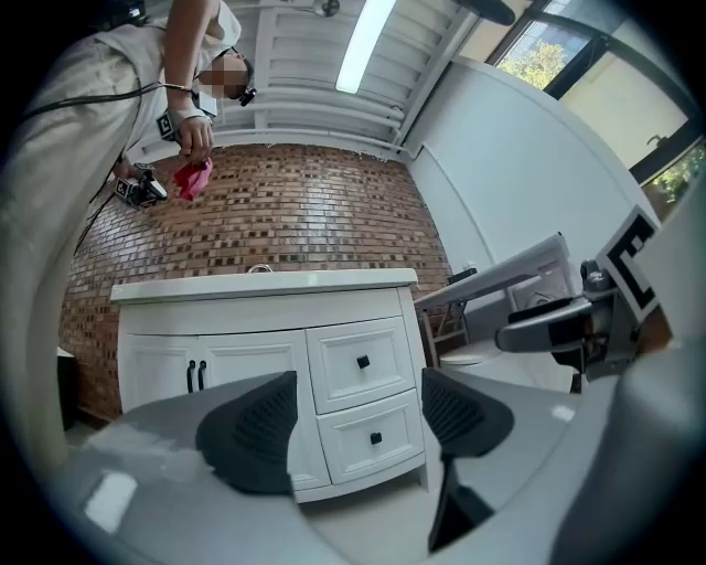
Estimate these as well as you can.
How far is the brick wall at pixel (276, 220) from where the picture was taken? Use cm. It's about 96.6 cm away.
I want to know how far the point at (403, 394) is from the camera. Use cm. Somewhere near 40.4 cm.
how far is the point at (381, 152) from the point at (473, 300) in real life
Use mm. Roughly 1711 mm.
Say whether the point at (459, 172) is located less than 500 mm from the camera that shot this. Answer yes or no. no
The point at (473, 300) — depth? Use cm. 99.5 cm.
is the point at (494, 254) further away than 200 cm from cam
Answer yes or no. no
